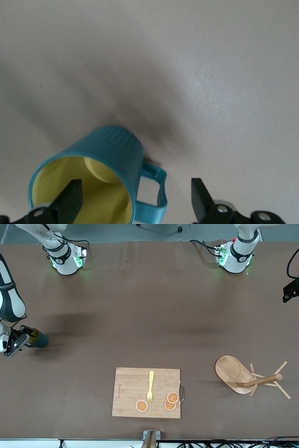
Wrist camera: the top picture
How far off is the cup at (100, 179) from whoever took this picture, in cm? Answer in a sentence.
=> The cup at (100, 179) sits 23.0 cm from the camera.
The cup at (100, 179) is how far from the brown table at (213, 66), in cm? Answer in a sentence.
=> The cup at (100, 179) lies at a distance from the brown table at (213, 66) of about 18.1 cm.
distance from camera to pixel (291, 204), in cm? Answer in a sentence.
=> Looking through the camera, pixel (291, 204) is about 22.1 cm away.
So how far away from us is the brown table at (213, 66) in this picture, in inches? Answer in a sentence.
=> In camera coordinates, the brown table at (213, 66) has a depth of 8.1 in.
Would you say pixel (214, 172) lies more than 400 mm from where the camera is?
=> no
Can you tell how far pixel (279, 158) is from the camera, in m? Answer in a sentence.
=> The depth of pixel (279, 158) is 0.214 m.
